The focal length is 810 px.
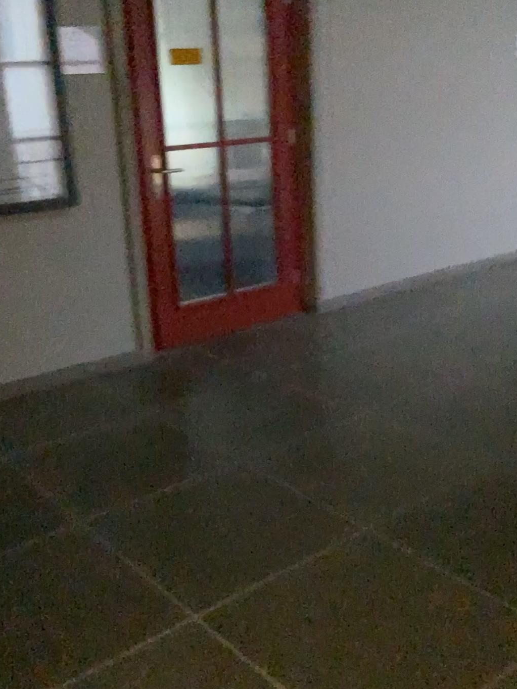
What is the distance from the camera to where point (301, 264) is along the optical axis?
16.3 feet

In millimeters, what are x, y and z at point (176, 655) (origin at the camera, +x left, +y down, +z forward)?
(211, 800, 2113)

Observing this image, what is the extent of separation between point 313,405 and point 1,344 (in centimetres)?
154

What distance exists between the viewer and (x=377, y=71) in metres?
4.90

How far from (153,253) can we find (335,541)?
2.28 meters

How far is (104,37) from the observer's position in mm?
3909

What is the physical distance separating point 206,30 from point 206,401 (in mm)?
2072

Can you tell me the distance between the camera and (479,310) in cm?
496

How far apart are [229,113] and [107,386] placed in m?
1.75

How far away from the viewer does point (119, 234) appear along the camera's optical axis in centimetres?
423

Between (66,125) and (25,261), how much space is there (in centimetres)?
70

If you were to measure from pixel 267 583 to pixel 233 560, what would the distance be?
0.16 meters

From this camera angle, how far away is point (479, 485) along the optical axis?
2914 mm

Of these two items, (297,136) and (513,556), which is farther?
(297,136)

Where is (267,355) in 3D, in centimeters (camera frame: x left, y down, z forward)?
(-5, 6, 436)

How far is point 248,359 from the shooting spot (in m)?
4.31

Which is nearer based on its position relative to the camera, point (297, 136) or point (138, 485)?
point (138, 485)

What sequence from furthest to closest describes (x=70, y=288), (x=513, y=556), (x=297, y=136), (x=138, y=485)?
1. (x=297, y=136)
2. (x=70, y=288)
3. (x=138, y=485)
4. (x=513, y=556)

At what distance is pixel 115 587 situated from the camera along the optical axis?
2.41 meters

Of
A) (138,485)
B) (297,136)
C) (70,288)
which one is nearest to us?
(138,485)

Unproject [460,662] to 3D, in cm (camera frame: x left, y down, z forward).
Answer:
(-50, 79, 204)

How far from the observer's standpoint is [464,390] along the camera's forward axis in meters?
3.78
